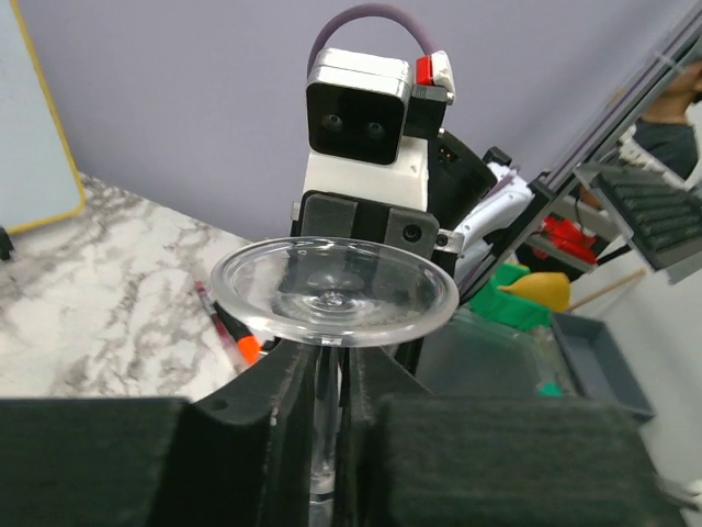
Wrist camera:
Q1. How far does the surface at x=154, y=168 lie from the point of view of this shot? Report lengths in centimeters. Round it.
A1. 70 cm

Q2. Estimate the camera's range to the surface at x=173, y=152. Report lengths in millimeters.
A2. 681 mm

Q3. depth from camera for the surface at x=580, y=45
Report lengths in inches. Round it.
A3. 22 in

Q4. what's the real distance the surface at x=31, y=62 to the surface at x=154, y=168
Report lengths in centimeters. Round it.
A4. 22 cm

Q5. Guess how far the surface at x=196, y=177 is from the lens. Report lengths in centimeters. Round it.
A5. 71 cm

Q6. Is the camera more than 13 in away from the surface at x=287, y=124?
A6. yes

